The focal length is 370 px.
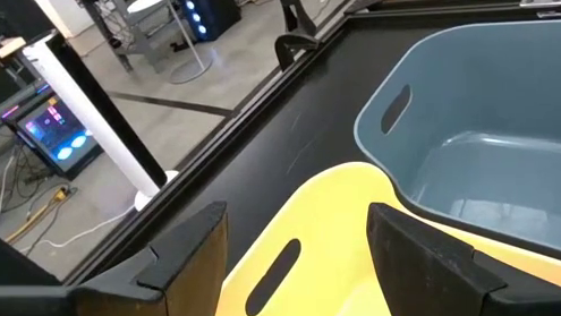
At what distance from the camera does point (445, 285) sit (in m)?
0.068

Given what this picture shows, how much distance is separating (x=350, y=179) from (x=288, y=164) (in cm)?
26.1

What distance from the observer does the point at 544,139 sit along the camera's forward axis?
15.82 inches

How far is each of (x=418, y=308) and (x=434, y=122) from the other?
1.239 ft

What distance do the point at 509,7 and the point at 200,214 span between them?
0.689m

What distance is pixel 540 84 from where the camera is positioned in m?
0.369

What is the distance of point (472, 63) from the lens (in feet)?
1.286

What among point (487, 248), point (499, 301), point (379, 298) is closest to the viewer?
point (499, 301)

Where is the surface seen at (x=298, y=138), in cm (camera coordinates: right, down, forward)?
(2.8, -3.0, 58.6)

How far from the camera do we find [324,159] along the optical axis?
0.524 m

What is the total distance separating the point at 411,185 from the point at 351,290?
0.461ft

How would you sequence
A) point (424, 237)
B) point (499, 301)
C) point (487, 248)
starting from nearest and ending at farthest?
point (499, 301), point (424, 237), point (487, 248)

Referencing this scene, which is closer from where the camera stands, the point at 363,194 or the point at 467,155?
the point at 363,194

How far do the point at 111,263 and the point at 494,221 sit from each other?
1.495 ft

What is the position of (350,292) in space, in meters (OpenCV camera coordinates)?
(0.063, 0.121, 0.331)

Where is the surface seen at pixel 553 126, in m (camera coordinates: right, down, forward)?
(0.283, -0.033, 0.389)

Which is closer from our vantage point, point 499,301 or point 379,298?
point 499,301

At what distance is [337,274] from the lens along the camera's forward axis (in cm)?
31.4

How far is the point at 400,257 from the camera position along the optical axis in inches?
3.36

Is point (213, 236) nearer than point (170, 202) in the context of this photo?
Yes

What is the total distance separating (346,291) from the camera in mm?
327

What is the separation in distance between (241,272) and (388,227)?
0.574ft

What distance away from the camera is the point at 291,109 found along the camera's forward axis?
2.187ft
